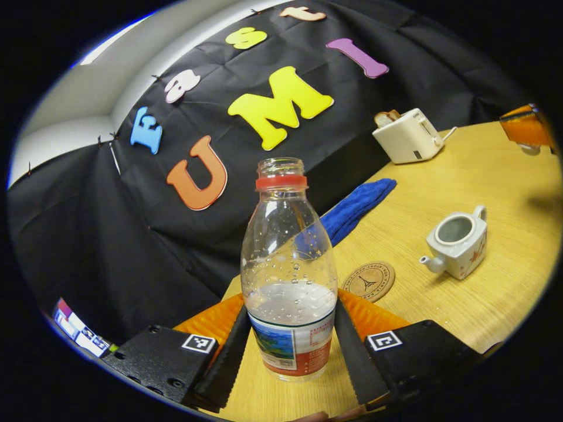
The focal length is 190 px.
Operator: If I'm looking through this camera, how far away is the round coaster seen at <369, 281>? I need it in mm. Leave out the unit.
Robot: 231
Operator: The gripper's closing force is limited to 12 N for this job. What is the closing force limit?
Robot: 12 N
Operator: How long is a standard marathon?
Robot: A standard marathon is about 42.2 kilometers long.
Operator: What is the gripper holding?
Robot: A clear plastic bottle
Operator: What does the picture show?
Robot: A fisheye view of a gripper holding a clear plastic bottle over a wooden table, with colorful letters on a black cloth behind it.
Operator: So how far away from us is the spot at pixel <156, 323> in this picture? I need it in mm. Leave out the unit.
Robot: 498
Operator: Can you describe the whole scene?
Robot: A gripper with black fingers holds an open, partly filled bottle above a light wooden table. On the table are a white teapot, a round brown coaster, a blue cloth and a white toaster. Behind them, a black cloth backdrop carries large colorful letters.
